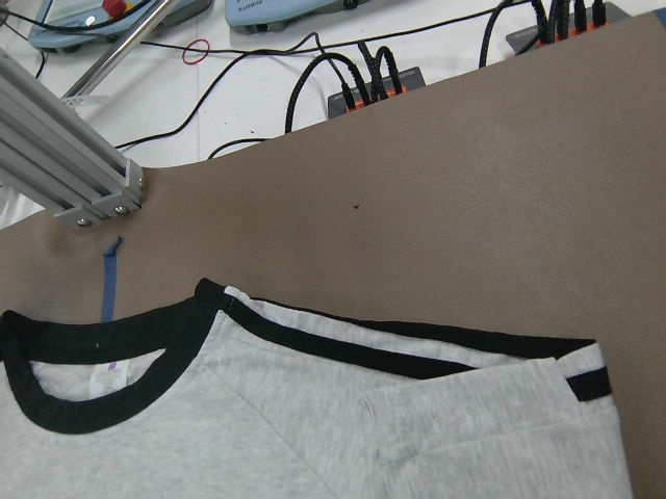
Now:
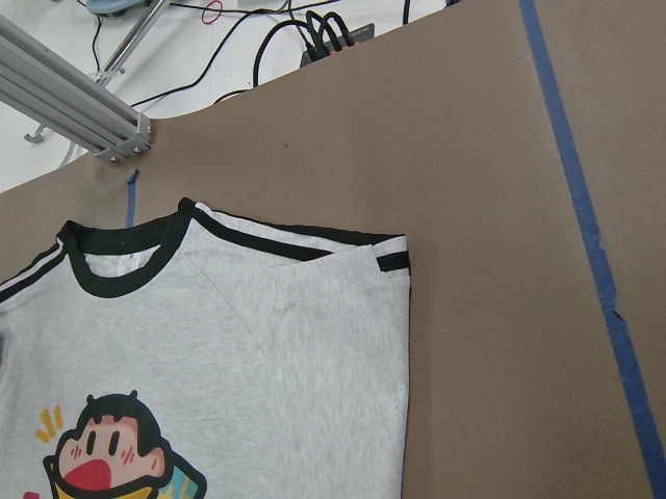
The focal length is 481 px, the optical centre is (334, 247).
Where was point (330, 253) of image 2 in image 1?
[468, 367]
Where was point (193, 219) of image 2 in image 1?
[220, 312]
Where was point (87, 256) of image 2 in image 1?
[37, 365]
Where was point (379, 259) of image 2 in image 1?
[571, 381]
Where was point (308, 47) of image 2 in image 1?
[345, 89]
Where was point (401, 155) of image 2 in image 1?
[544, 222]
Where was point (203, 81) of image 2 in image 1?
[188, 128]
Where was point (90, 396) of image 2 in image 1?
out of view
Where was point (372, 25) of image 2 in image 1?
[417, 69]
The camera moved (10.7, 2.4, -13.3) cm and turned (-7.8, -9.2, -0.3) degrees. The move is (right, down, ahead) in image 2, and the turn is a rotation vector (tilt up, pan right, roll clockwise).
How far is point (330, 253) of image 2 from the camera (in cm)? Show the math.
Match in image 1: (468, 367)
Lens distortion: small
Without the rotation = (468, 367) rotated by (7.8, 9.2, 0.3) degrees = (551, 305)
Shift in x = 551 - 330 = 221 px
Pixels from centre = 551 - 334 = 217 px
Depth = (focal length * move right - pixels from centre * move ahead) / shift = (481 * 10.7 - 217 * (-13.3)) / 221 = (5146.7 - (-2886.1)) / 221 = 8032.8 / 221 = 36.3 cm
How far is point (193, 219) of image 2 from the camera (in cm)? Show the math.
Match in image 1: (220, 312)
Lens distortion: small
Without the rotation = (220, 312) rotated by (7.8, 9.2, 0.3) degrees = (300, 245)
Shift in x = 300 - 193 = 107 px
Pixels from centre = 300 - 334 = -34 px
Depth = (focal length * move right - pixels from centre * move ahead) / shift = (481 * 10.7 - (-34) * (-13.3)) / 107 = (5146.7 - 452.2) / 107 = 4694.5 / 107 = 43.9 cm
